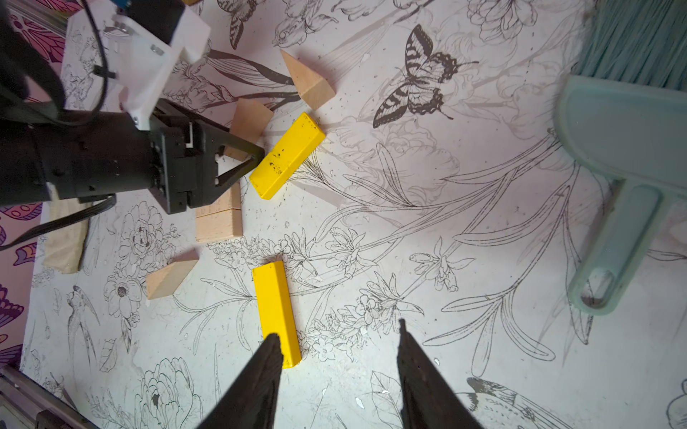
What lateral and vertical jog brings the TCP onto the line toward the teal hand brush?
A) 17.8 centimeters right / 7.1 centimeters down
B) 17.8 centimeters left / 7.1 centimeters down
C) 17.8 centimeters left / 7.1 centimeters up
D) 17.8 centimeters right / 7.1 centimeters up
D
gripper pushed 14 centimeters where it points... still short of the teal hand brush?
A) No
B) Yes
A
How far would my fingertips travel in a straight line to get to the yellow bar located at (x=275, y=310)?
A) 29.8 centimeters
B) 57.2 centimeters
C) 15.5 centimeters
C
